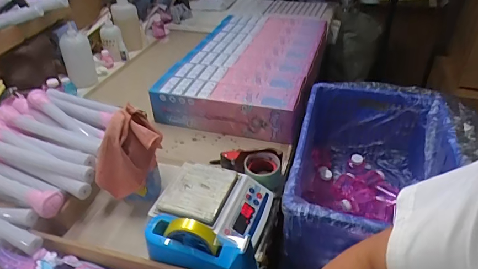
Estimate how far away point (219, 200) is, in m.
0.727
